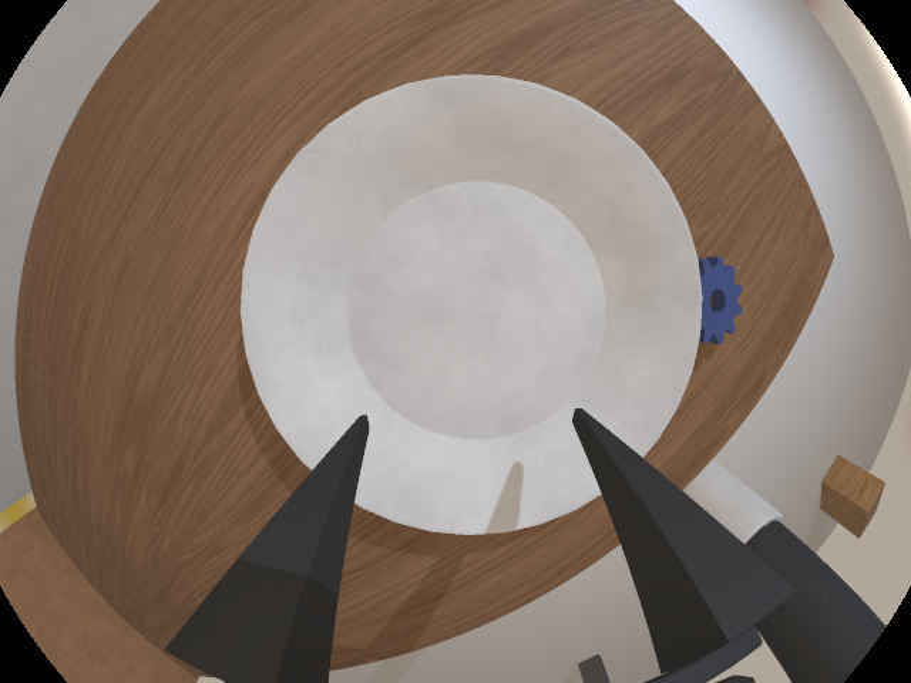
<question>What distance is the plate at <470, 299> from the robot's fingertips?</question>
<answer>0.049 meters.</answer>
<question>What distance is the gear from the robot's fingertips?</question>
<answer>0.145 meters.</answer>
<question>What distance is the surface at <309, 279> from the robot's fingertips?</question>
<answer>0.087 meters.</answer>
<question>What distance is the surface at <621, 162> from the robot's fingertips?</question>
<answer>0.121 meters.</answer>
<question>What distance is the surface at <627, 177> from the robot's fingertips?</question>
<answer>0.117 meters.</answer>
